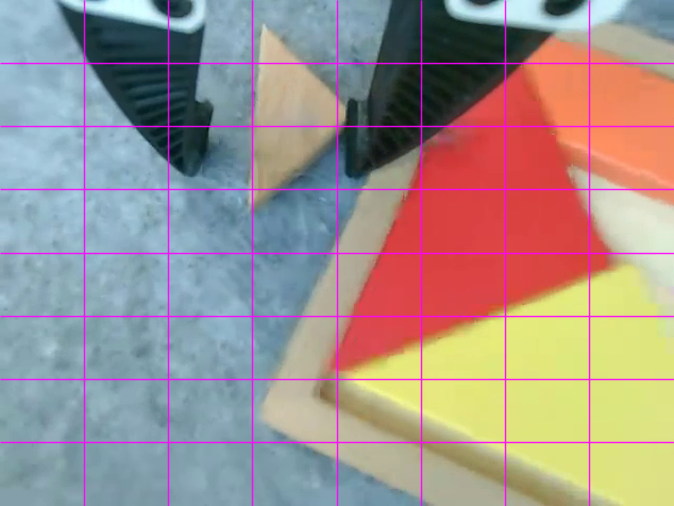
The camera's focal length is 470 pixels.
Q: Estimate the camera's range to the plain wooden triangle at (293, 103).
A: roughly 116 millimeters
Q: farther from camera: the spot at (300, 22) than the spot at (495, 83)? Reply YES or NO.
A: YES
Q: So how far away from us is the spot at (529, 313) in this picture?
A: roughly 103 millimeters
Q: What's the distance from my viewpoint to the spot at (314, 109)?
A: roughly 116 millimeters
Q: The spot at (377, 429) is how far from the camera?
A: roughly 101 millimeters
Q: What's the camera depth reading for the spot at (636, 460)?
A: roughly 98 millimeters
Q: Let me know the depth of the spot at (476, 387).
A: roughly 101 millimeters
